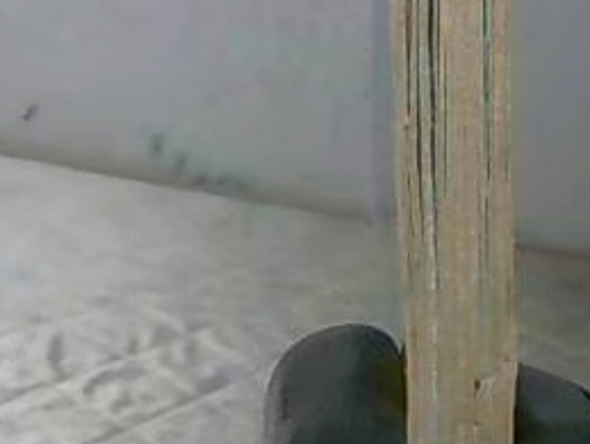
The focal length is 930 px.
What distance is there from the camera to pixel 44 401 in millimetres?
842

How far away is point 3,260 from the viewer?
1073 mm

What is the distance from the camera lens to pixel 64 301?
102.2cm

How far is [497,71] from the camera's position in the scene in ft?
0.253

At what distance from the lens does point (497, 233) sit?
0.073 metres

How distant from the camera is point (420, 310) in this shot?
0.236 feet

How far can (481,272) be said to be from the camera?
72mm

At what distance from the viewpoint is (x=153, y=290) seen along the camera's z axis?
3.601 ft
